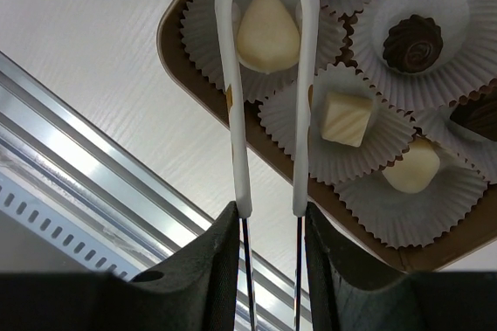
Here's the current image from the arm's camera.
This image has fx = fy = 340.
**Can the hand, opened 4 centimeters, get around the cream chocolate cube near (347, 113)?**
Yes.

